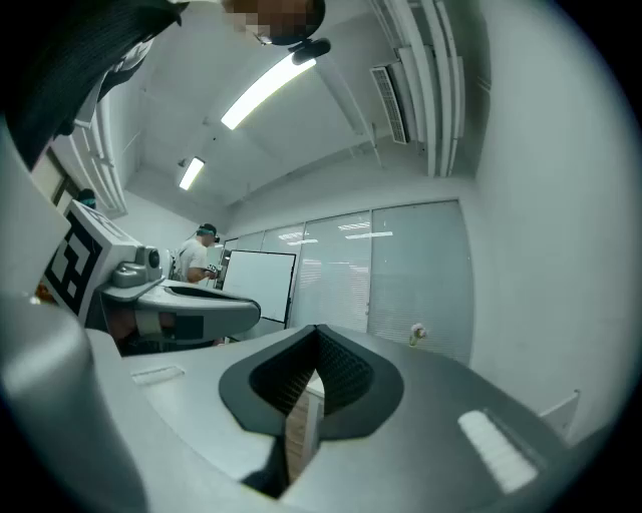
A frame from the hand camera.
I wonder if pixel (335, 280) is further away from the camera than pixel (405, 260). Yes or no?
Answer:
Yes.
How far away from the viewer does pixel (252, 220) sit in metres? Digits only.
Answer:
3.77
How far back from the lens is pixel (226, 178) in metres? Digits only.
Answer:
2.84
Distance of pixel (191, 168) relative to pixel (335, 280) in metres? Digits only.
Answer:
2.95
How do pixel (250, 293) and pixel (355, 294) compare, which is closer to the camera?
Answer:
pixel (355, 294)
